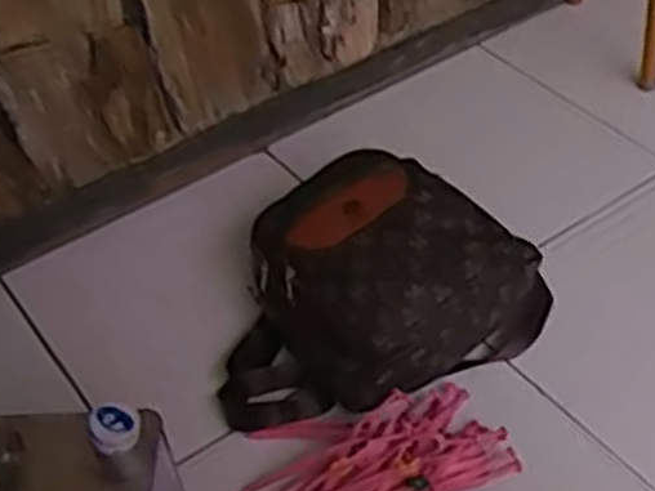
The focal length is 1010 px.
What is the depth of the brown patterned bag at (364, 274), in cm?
110.7
